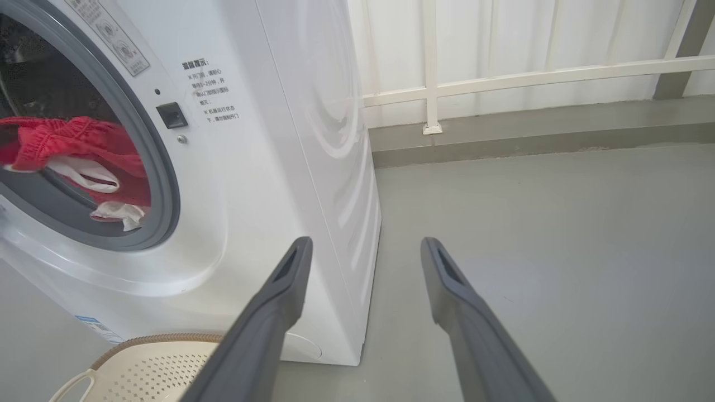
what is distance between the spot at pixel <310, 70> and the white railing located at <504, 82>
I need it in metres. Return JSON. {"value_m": 0.83}
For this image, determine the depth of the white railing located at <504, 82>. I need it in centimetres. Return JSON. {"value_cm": 89}
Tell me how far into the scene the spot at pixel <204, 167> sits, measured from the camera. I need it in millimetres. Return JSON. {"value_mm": 266}
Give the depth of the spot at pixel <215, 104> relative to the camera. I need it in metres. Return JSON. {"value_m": 0.21}
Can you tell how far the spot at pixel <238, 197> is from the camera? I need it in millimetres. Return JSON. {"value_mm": 261}
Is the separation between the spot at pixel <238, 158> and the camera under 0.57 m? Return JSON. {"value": true}
